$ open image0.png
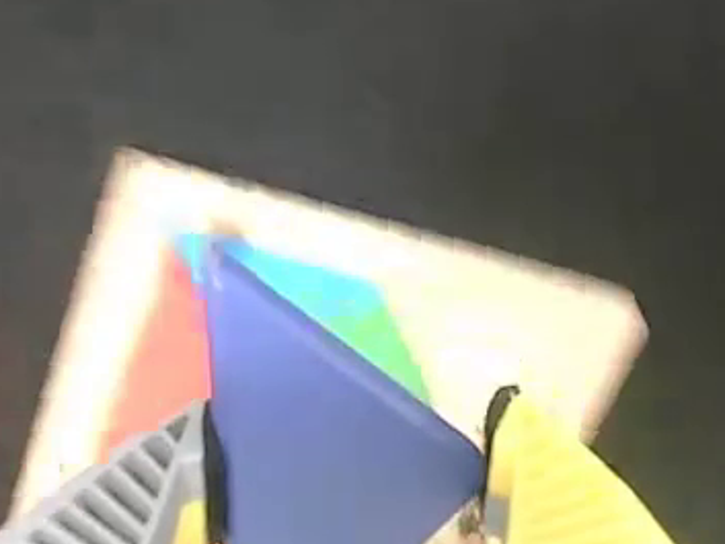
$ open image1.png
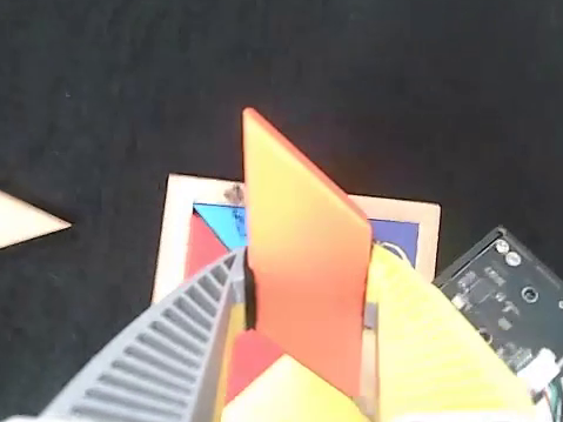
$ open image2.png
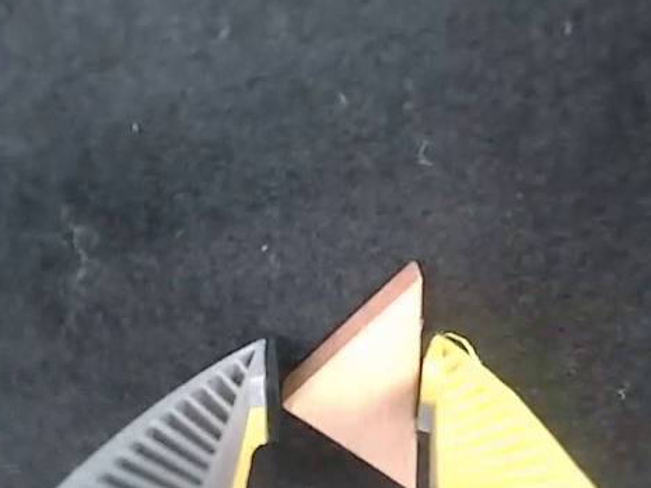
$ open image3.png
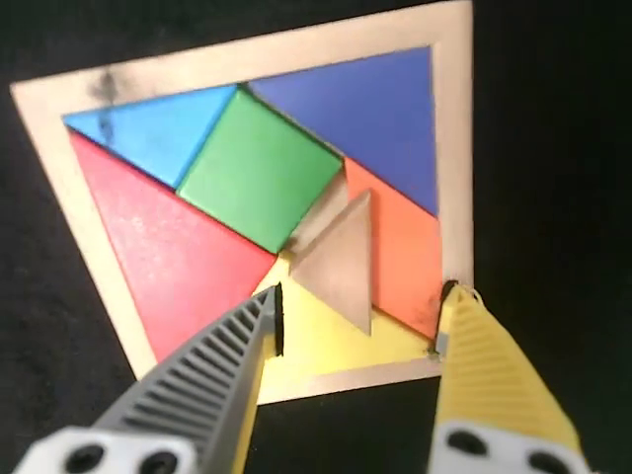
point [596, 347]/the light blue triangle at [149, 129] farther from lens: point [596, 347]
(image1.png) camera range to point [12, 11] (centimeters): 20.4
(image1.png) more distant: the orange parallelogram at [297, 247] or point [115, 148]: point [115, 148]
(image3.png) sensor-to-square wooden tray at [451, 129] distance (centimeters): 12.9
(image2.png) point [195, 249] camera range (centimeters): 10.7
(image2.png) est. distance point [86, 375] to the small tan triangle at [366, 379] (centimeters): 5.2
